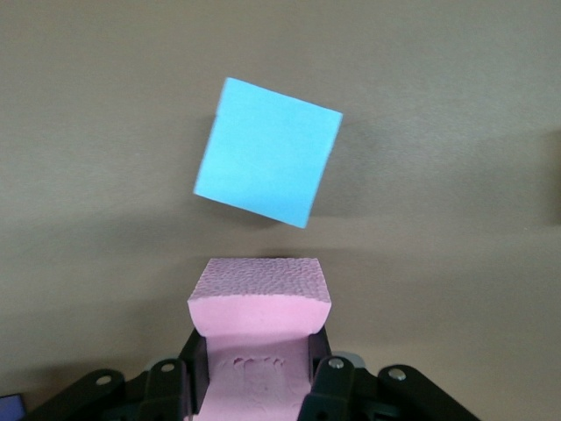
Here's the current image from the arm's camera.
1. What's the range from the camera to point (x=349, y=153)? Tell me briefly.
The camera is separated from point (x=349, y=153) by 225 millimetres.
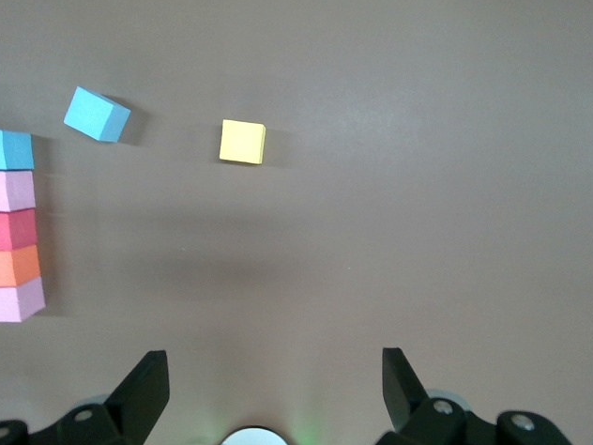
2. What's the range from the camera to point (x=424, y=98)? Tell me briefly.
The camera is separated from point (x=424, y=98) by 605 millimetres.
